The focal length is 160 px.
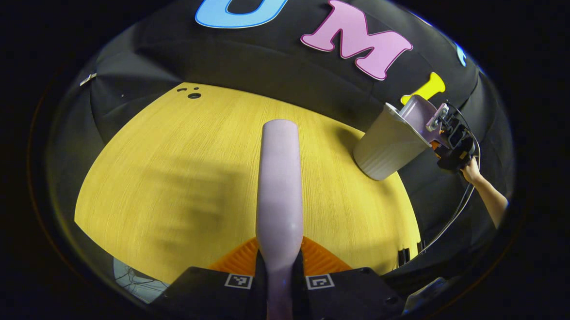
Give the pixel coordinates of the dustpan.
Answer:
[421,115]

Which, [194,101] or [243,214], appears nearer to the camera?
[243,214]

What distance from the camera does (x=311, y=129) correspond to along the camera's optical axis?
21.38 inches

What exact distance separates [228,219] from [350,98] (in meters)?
0.627

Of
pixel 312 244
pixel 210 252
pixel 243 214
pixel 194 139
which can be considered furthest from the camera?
pixel 194 139

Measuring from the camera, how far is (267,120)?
486mm

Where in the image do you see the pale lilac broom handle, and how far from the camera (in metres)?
[281, 182], 0.117 metres

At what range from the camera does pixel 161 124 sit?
32.6 cm

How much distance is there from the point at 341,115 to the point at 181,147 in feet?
2.032

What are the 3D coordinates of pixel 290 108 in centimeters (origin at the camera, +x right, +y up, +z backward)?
(2.5, 24.1, -60.1)

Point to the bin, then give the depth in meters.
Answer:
(386, 141), 0.386 meters

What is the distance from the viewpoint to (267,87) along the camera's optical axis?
55.3 centimetres

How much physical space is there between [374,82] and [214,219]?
704 mm

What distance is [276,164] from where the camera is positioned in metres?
0.124

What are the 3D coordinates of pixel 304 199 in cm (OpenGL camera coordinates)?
(4.4, -9.9, -32.9)

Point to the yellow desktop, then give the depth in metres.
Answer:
[180,174], 0.262 metres

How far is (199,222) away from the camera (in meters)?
0.216

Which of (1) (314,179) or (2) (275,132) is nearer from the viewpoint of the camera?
(2) (275,132)

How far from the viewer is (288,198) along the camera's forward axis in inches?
4.41

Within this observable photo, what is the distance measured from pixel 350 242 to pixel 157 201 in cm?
41.6

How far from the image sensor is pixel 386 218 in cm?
37.8
